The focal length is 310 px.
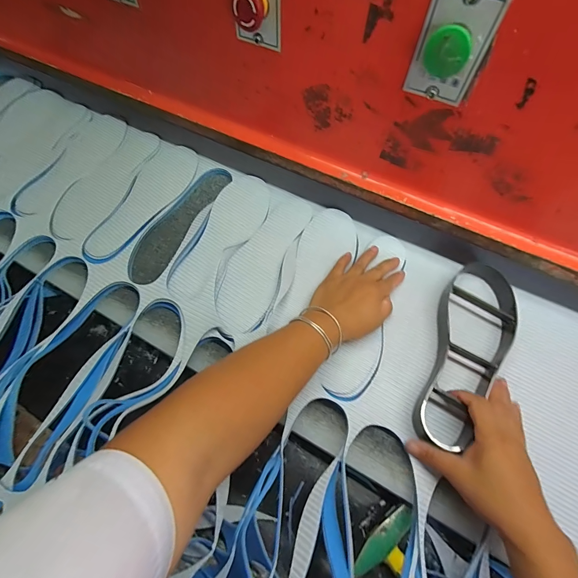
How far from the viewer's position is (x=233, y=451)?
0.266m

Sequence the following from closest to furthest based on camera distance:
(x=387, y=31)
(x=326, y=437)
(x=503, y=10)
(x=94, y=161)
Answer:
(x=503, y=10), (x=387, y=31), (x=326, y=437), (x=94, y=161)

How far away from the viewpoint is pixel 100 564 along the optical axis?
15.6 centimetres

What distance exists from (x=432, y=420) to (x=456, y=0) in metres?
0.412

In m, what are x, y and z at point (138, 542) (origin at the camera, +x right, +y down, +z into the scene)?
(-0.082, 0.140, 0.173)

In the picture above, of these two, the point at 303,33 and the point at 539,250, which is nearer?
the point at 303,33

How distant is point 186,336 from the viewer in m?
0.409

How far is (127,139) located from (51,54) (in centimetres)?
19.0

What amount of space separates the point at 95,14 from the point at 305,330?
22.47 inches

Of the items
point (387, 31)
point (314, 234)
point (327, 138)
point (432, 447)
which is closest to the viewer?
point (387, 31)

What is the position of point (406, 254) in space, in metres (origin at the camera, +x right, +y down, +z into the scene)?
(0.178, -0.052, 0.474)

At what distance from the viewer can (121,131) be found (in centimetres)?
58.1

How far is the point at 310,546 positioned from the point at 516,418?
0.860ft

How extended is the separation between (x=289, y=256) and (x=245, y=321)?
0.117 meters

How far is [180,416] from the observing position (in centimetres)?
23.8

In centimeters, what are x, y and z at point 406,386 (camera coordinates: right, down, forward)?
(14.6, 12.1, 39.1)

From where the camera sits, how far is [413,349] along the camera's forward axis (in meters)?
0.416

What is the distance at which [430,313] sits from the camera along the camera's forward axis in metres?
0.439

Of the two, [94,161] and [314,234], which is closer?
[314,234]

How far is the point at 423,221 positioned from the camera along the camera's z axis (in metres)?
0.433

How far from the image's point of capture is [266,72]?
1.316ft

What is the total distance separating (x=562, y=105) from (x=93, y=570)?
478 millimetres

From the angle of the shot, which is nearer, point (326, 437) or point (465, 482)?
point (465, 482)
